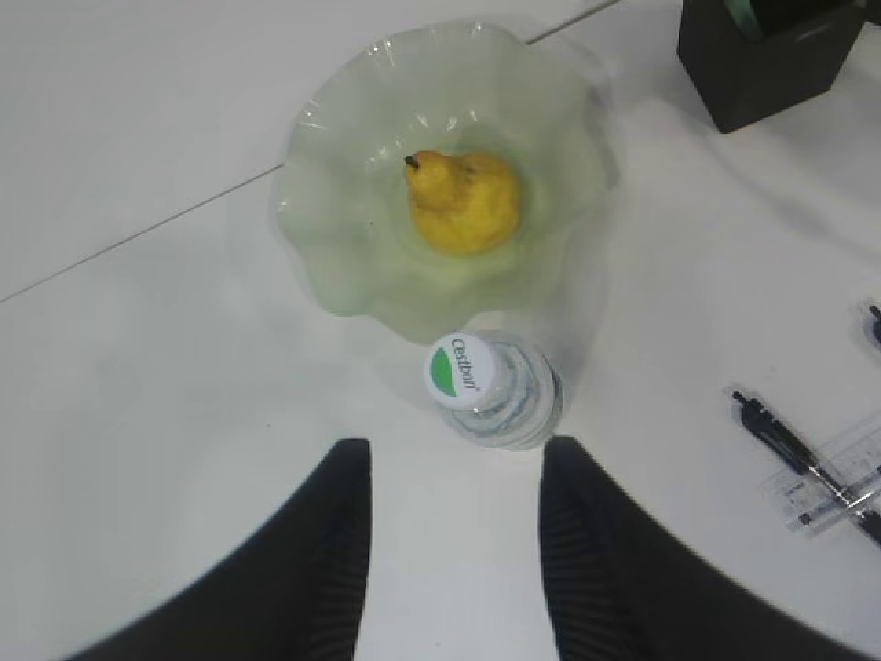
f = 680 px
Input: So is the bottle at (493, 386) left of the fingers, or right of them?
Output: right
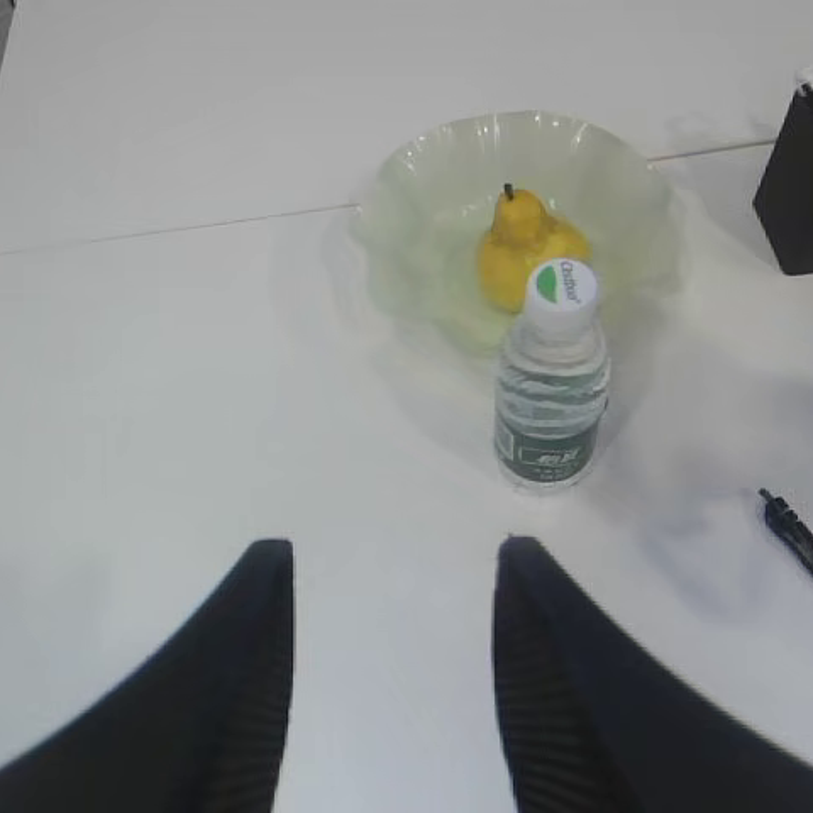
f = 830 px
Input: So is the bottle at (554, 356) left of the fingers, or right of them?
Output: right
